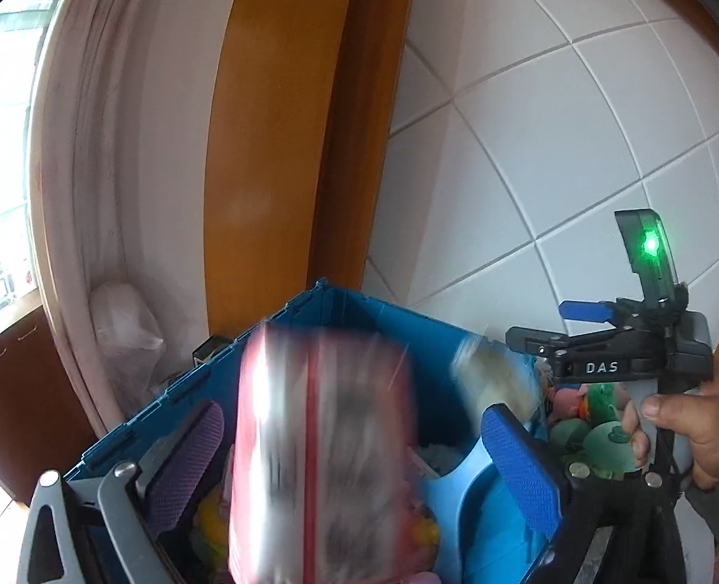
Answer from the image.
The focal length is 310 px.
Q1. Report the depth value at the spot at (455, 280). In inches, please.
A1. 31.9 inches

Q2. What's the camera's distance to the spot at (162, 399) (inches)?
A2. 9.9 inches

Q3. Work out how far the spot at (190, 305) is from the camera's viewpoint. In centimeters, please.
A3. 105.1 centimeters

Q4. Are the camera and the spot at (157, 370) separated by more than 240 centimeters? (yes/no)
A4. No

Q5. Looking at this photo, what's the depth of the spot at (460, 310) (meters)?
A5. 0.838 meters

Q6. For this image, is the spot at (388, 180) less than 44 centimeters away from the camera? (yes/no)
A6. No

